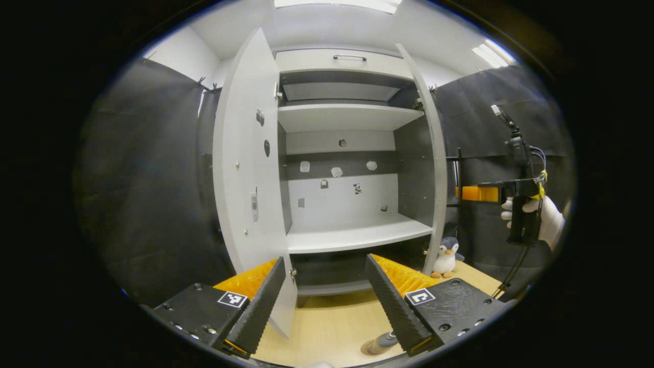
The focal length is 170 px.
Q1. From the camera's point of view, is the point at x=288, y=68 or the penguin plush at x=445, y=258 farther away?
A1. I'd go with the penguin plush at x=445, y=258.

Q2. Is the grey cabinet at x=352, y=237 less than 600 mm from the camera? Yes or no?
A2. yes

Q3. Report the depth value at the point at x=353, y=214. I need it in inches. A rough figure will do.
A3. Close to 27 in.

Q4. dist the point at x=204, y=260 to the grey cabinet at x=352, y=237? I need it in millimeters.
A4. Close to 847 mm.

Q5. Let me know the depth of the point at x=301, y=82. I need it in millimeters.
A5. The depth is 449 mm.

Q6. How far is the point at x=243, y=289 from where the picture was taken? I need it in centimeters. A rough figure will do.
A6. Approximately 8 cm.

